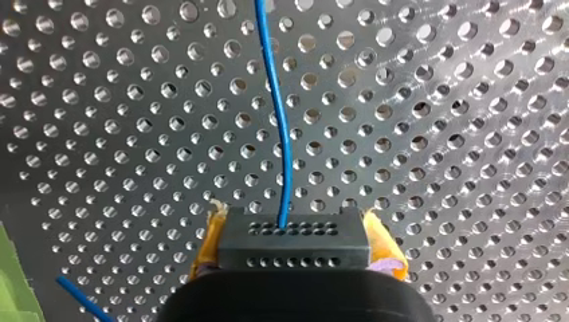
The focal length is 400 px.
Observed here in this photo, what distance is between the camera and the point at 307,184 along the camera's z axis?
25.1cm

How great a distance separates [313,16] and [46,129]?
17.4cm

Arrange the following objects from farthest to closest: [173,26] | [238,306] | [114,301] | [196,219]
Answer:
[114,301] → [196,219] → [173,26] → [238,306]

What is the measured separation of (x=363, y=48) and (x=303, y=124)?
0.05 m

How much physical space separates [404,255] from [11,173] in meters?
0.26

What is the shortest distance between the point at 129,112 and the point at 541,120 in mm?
231

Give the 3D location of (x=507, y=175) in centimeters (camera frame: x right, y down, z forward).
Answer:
(13.0, 0.2, 23.7)

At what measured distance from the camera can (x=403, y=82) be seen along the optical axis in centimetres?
21.7

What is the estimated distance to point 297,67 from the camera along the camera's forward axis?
218 millimetres

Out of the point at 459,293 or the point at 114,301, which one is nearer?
the point at 459,293

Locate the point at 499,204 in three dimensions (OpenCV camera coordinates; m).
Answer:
(0.130, 0.020, 0.247)

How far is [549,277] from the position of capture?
10.61 inches

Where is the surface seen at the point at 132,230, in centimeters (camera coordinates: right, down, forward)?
(-10.6, 4.0, 27.8)

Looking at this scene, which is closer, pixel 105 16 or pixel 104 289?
pixel 105 16

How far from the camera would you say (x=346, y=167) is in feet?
0.80

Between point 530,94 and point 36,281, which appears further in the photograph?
point 36,281

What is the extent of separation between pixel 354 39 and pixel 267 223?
129 mm

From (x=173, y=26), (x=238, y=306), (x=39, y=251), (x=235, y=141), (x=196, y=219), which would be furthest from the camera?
(x=39, y=251)

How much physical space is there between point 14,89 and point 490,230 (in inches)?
11.82

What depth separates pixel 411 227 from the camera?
0.26 m

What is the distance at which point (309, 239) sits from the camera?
0.11 meters

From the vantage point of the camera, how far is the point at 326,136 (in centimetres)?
23.5

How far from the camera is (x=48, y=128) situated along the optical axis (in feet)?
0.81
